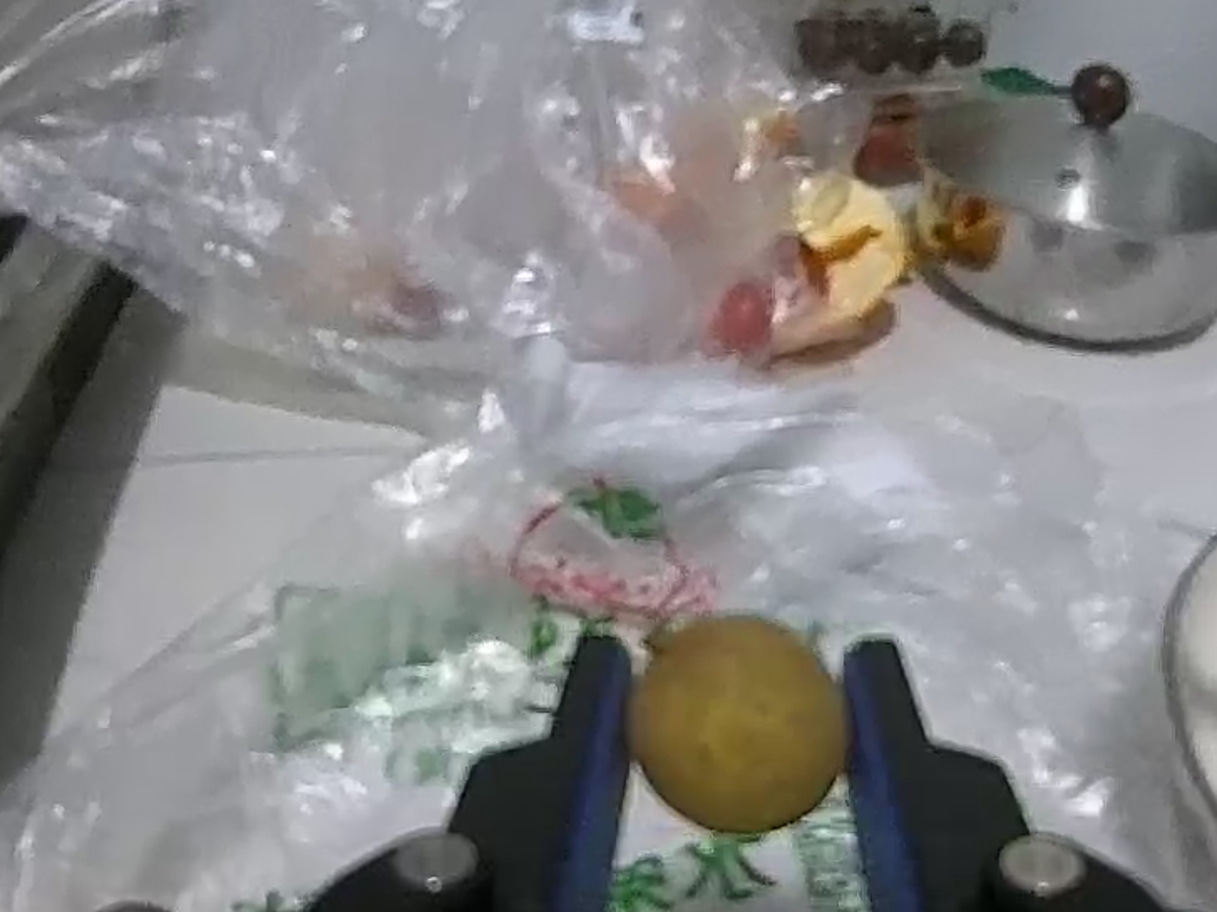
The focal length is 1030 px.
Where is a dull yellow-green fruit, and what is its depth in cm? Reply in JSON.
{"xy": [737, 718], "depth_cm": 10.6}
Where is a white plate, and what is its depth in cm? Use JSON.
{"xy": [1212, 655], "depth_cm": 25.8}
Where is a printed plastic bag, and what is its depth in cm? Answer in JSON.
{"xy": [437, 673], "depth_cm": 26.7}
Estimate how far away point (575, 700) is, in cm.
10.6
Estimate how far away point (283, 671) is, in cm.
25.5
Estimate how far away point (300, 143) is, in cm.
28.6
